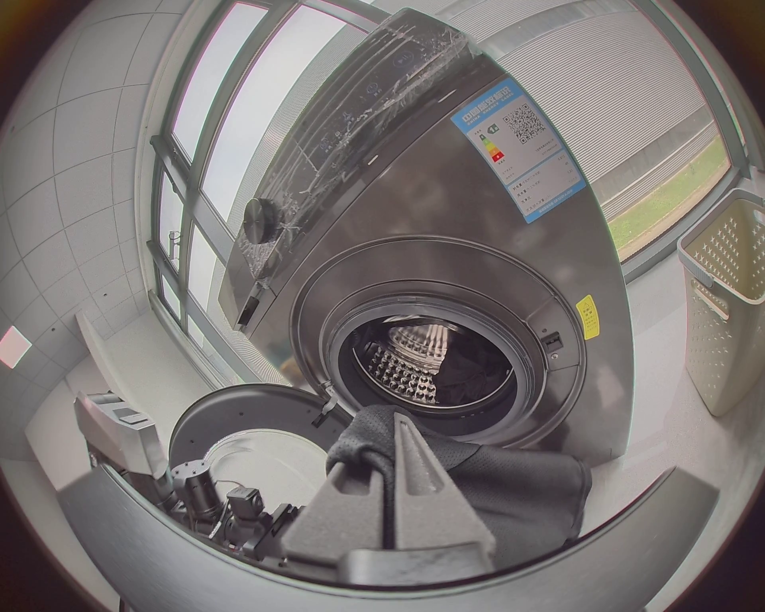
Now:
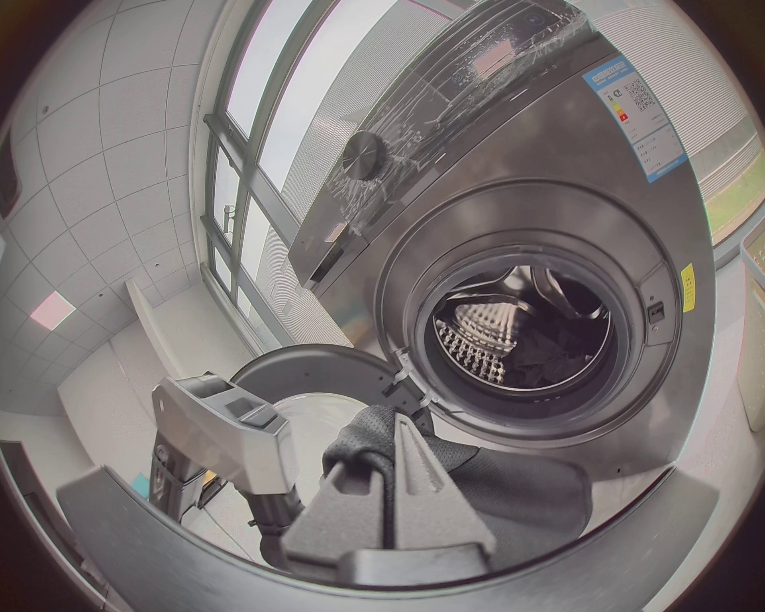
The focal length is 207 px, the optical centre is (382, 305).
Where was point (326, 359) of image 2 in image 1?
[256, 399]
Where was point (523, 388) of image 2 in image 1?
[450, 405]
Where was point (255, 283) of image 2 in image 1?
[205, 311]
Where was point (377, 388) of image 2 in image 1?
[308, 420]
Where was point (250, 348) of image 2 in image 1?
[205, 378]
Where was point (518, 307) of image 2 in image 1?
[446, 327]
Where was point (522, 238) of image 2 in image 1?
[401, 289]
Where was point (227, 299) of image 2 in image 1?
[178, 328]
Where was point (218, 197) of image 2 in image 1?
[163, 222]
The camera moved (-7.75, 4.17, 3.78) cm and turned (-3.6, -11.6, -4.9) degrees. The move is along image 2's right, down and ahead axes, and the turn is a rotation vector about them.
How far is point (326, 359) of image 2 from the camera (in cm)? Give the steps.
Match in image 1: (256, 399)
Lens distortion: too large to triangulate
Depth ≈ 34.2 cm
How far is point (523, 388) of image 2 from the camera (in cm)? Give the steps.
Match in image 1: (450, 405)
Lens distortion: too large to triangulate
Depth ≈ 35.5 cm
